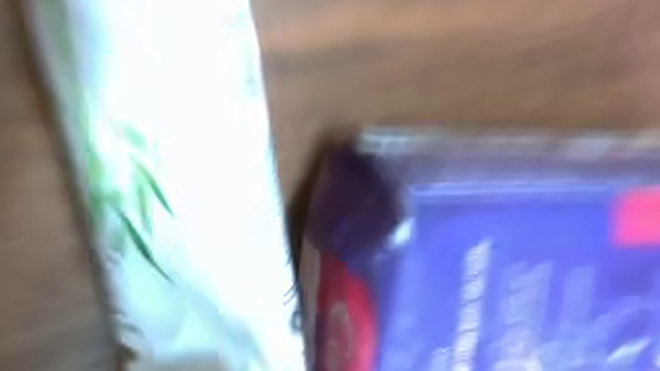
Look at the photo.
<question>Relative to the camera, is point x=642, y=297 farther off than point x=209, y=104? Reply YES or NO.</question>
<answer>YES</answer>
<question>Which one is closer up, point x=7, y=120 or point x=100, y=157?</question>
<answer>point x=100, y=157</answer>
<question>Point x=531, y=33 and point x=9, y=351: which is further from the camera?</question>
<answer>point x=531, y=33</answer>
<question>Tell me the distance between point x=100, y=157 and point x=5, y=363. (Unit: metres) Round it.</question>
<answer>0.08 m</answer>
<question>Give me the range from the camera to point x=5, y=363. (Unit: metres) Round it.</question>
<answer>0.18 m</answer>
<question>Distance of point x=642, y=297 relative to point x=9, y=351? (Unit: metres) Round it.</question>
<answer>0.17 m</answer>
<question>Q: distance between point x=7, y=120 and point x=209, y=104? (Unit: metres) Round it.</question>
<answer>0.07 m</answer>
